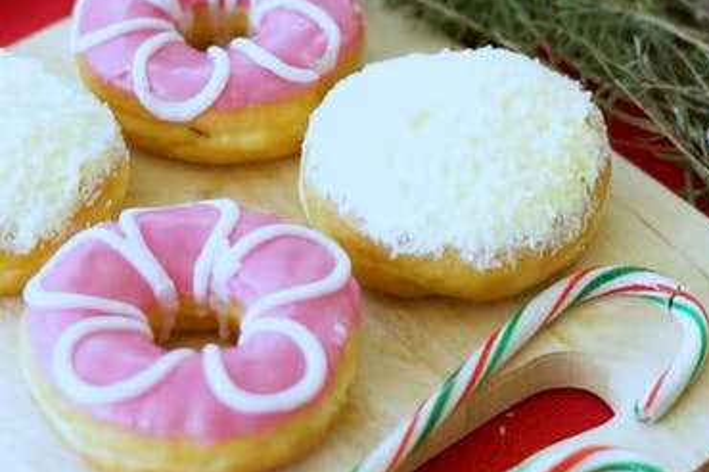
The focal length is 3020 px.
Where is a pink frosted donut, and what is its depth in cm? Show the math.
Position in the image: (152, 357)
Edges: (22, 361), (355, 327)
Size in pixels = √((355 − 22)² + (361 − 327)²) = 335 px
Actual size ≈ 8.4 cm
Depth = focal length × actual size ÷ size in pixels = 3020 × 8.4 ÷ 335 = 75.7 cm
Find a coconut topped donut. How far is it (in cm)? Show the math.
Position in the image: (455, 173)
Edges: (301, 173), (608, 169)
Size in pixels = √((608 − 301)² + (173 − 169)²) = 307 px
Actual size ≈ 8.1 cm
Depth = focal length × actual size ÷ size in pixels = 3020 × 8.1 ÷ 307 = 79.7 cm
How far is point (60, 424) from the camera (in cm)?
75.2
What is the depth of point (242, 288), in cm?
77.4
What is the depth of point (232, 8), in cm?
88.0
